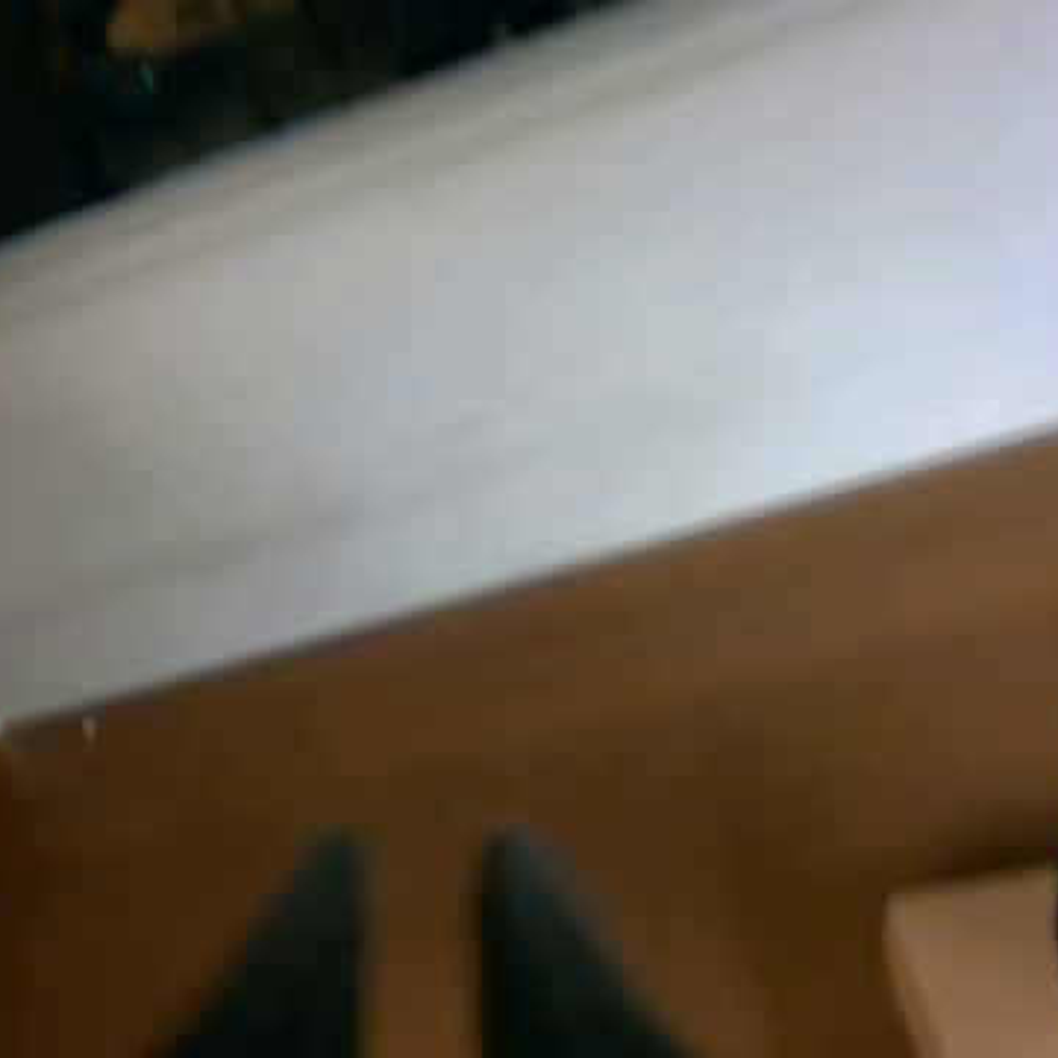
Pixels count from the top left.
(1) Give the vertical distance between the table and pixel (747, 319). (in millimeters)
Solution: 185 millimeters
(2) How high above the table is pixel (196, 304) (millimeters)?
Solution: 326 millimeters
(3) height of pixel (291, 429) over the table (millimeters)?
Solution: 214 millimeters
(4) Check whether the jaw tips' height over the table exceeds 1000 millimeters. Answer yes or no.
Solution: No
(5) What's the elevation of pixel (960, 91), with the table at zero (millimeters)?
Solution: 292 millimeters
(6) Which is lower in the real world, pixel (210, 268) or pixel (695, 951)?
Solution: Pixel (695, 951)
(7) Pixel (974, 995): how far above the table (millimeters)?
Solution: 103 millimeters
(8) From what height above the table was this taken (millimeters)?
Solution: 590 millimeters
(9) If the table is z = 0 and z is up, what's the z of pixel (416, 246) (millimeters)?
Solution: 313 millimeters
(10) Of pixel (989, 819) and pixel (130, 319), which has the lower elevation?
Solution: Pixel (989, 819)
